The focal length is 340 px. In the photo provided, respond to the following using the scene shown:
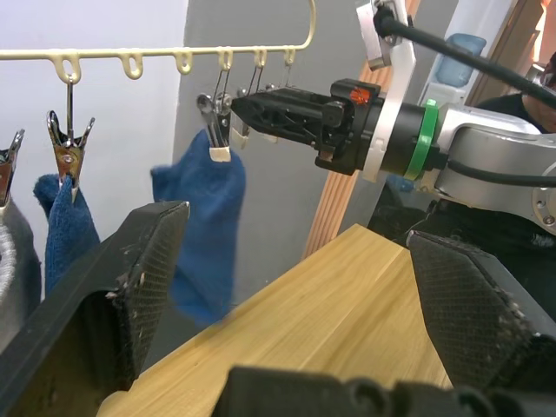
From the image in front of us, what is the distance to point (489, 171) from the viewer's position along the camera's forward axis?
0.203m

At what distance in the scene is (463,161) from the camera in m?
0.210

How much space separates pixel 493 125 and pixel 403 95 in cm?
5.6

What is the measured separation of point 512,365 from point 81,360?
7.9 cm

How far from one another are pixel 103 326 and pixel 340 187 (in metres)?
0.538

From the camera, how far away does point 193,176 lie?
11.29 inches

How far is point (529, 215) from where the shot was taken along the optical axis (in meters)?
0.214

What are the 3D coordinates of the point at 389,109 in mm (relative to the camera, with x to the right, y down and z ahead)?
(74, -63, 215)

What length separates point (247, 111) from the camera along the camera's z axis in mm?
238

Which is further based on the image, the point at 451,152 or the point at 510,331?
the point at 451,152

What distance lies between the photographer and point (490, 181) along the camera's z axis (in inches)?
8.00

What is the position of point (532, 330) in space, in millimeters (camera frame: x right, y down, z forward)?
(47, 22, 60)

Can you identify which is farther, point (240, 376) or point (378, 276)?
point (378, 276)

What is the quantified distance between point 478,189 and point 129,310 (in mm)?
220

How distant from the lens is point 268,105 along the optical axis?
0.230 meters

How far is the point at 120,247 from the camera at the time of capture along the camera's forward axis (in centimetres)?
7.0

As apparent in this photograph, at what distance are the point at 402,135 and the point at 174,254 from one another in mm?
177

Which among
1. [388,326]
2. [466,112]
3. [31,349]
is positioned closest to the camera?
[31,349]

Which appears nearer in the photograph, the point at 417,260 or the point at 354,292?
the point at 417,260

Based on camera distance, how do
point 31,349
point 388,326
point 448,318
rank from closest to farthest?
point 31,349 < point 448,318 < point 388,326

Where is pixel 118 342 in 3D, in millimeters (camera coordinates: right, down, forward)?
(-30, 26, 66)

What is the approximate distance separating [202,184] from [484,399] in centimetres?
25.5

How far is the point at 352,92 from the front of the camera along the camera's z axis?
8.70 inches
